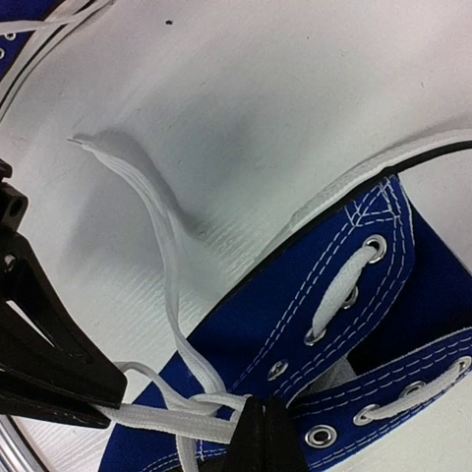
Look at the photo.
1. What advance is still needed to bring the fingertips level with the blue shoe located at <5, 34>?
Approx. 13.3 centimeters
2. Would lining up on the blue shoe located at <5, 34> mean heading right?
No
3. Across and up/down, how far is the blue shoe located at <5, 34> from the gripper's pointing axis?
Left 17.5 centimeters, up 14.0 centimeters
